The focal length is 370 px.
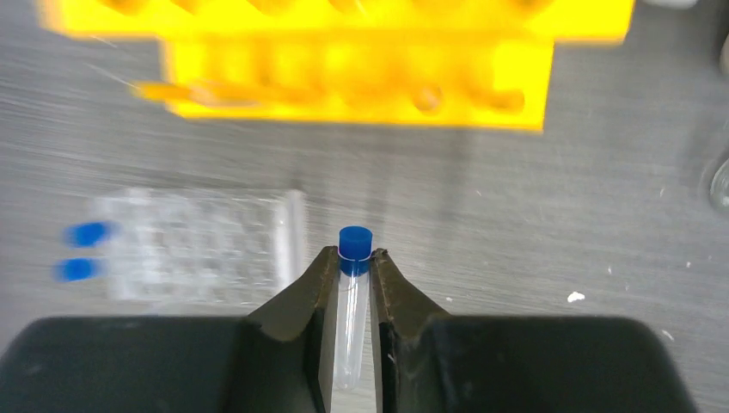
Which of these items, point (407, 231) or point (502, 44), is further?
point (407, 231)

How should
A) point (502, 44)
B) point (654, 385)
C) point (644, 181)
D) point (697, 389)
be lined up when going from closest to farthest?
1. point (654, 385)
2. point (502, 44)
3. point (644, 181)
4. point (697, 389)

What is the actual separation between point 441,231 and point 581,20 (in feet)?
0.48

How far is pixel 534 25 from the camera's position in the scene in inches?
5.20

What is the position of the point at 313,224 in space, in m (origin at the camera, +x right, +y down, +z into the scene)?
(-0.033, 0.009, 0.263)

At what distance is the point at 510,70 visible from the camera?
0.671 ft

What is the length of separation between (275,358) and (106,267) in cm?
32.5

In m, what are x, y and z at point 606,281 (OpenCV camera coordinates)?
(0.162, 0.047, 0.243)

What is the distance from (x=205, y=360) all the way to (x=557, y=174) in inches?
9.56

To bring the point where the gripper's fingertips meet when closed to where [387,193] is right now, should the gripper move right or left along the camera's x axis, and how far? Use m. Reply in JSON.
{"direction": "right", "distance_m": 0.021}

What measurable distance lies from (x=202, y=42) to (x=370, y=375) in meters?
0.26

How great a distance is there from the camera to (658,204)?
0.738ft

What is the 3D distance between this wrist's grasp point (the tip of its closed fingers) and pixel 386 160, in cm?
10.9

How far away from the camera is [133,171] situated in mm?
275

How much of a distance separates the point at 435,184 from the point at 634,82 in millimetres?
126

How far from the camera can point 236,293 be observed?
289mm

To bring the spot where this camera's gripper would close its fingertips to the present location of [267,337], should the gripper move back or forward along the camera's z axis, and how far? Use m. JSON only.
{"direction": "back", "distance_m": 0.107}

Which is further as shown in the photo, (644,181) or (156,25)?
(644,181)

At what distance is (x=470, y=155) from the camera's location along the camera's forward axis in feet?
0.77

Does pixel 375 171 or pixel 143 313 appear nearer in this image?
pixel 375 171

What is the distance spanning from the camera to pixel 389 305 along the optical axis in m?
0.09

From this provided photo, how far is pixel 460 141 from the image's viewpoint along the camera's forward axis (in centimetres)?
23.4

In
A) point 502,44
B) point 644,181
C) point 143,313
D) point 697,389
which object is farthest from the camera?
point 143,313

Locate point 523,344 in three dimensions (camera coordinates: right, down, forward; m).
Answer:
(0.015, 0.012, 0.033)

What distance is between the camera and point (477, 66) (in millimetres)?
207

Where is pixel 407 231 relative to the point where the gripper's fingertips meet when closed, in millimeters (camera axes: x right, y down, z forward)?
(35, -4, 105)
